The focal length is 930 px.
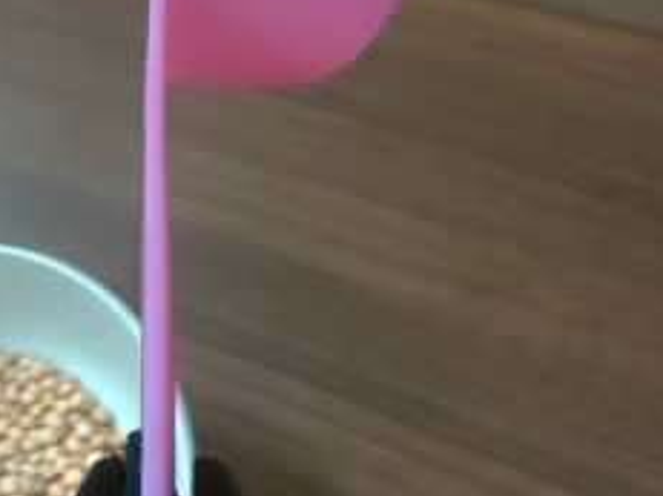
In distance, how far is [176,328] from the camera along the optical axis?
0.408m

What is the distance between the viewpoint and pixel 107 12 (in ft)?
1.607

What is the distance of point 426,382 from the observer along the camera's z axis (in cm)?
40.0

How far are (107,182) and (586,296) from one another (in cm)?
22.0

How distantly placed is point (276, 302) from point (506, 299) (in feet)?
0.318

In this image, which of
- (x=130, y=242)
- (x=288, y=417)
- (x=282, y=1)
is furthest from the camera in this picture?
(x=130, y=242)

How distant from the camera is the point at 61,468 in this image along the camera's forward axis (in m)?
0.329

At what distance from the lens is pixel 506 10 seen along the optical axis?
49.2cm

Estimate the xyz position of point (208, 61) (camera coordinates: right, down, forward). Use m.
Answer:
(-0.017, -0.025, 0.123)

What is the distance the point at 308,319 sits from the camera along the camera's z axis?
0.411m

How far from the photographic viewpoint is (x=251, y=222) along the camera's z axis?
1.418ft

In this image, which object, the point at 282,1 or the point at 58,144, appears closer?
the point at 282,1

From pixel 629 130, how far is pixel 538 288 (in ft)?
0.313

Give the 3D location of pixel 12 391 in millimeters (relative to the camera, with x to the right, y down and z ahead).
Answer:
(-119, 54, 339)

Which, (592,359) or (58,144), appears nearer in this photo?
(592,359)

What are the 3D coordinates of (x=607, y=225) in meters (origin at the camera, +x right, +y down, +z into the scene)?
(0.117, -0.011, 0.435)

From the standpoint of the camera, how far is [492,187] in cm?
44.3

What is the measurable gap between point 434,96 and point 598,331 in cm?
13.4

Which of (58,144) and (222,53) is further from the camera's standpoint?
(58,144)

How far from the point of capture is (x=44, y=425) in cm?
33.5

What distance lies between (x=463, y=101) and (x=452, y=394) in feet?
0.482

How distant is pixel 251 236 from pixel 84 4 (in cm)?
17.5

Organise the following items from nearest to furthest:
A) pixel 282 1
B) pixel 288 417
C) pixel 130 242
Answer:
pixel 282 1
pixel 288 417
pixel 130 242
